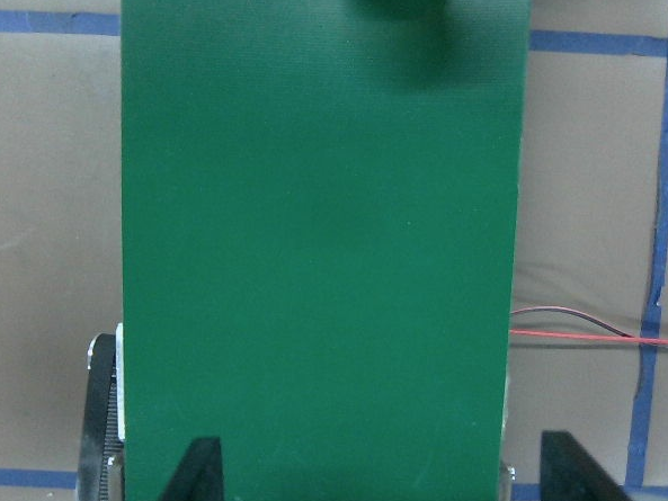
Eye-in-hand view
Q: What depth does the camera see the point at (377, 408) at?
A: Approx. 203 millimetres
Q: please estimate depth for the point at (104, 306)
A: Approx. 274 millimetres
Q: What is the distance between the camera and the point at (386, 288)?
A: Approx. 198 millimetres
